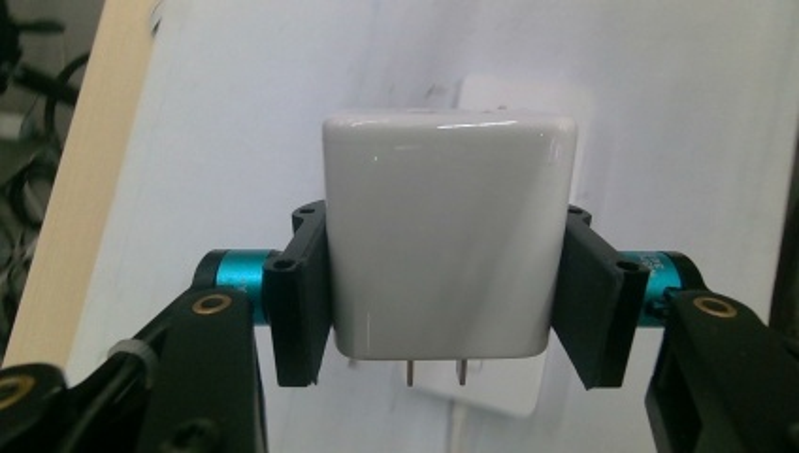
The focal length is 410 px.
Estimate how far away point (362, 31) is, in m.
0.332
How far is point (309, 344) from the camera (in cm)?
8.0
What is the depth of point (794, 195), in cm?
26.1
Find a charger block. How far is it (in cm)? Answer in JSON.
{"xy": [447, 180], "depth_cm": 8.1}
